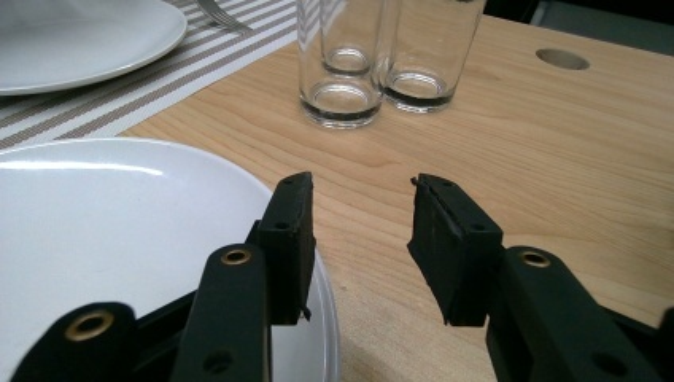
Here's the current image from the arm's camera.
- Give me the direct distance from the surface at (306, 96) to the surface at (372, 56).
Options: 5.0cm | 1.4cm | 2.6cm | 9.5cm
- 5.0cm
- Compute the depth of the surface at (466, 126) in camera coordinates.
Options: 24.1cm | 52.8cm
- 24.1cm
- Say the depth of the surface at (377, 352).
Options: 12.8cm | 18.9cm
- 12.8cm
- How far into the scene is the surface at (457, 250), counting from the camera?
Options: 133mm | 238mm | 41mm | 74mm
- 74mm
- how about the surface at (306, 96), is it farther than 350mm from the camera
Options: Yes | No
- No
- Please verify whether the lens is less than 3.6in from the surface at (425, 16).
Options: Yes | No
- No
